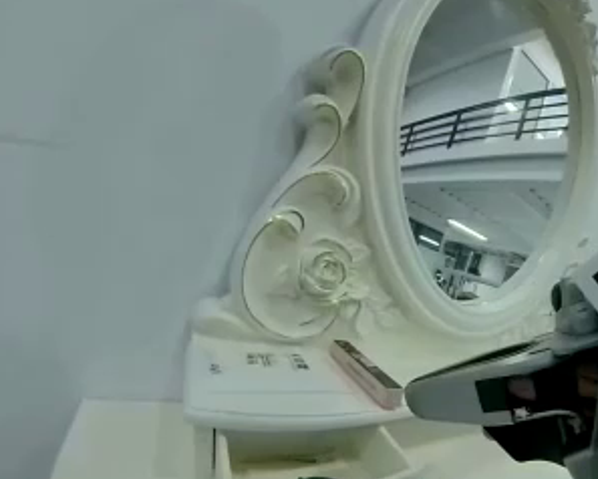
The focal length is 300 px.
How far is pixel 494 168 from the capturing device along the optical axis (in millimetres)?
3428

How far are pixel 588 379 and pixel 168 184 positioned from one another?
0.379 metres

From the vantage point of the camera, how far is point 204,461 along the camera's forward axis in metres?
0.215

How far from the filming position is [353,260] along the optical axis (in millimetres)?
350

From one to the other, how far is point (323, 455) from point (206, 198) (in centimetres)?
28.5

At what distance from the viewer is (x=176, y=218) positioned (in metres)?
0.338

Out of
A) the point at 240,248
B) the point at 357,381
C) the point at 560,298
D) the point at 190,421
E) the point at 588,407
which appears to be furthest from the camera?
the point at 240,248

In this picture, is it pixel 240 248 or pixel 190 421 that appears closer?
pixel 190 421

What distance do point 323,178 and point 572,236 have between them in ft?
1.778

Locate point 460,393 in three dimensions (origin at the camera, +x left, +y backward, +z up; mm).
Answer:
(-82, -129, -79)

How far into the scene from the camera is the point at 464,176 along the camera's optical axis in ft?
12.761

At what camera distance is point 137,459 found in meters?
0.235

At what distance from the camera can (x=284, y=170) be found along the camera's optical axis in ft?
1.180

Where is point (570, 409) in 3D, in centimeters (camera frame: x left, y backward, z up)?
(-12.7, -8.9, -7.5)

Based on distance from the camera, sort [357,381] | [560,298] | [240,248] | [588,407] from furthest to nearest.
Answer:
[240,248]
[357,381]
[560,298]
[588,407]

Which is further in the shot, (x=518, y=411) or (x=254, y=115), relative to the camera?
(x=254, y=115)

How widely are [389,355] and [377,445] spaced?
0.545ft

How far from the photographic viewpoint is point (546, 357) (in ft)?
0.335

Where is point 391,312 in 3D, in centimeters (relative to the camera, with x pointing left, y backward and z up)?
(-11.7, -37.6, -9.2)

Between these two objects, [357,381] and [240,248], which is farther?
[240,248]

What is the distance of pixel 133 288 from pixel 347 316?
23.7 cm

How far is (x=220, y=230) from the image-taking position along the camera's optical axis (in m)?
0.349

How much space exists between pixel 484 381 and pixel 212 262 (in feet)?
0.977
